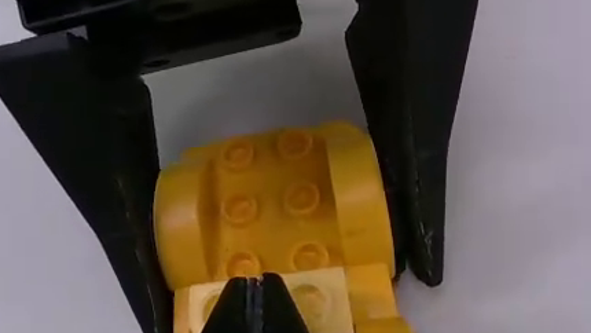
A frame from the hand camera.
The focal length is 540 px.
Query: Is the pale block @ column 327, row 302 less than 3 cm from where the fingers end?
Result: yes
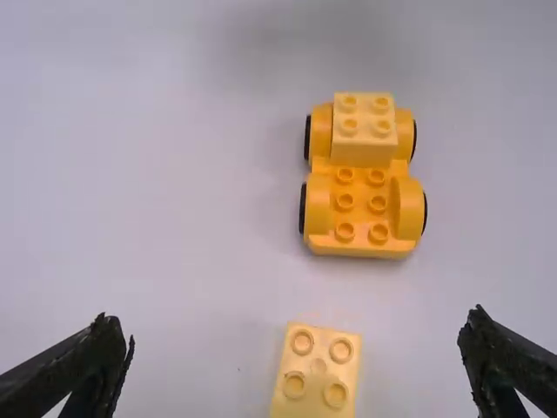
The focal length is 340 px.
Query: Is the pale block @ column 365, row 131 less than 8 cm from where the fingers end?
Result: no
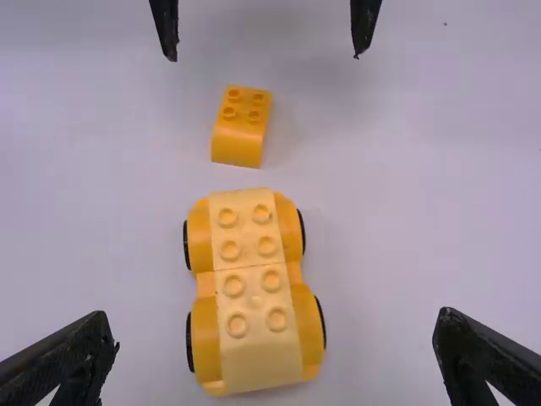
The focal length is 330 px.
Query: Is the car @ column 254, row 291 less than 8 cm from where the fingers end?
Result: yes
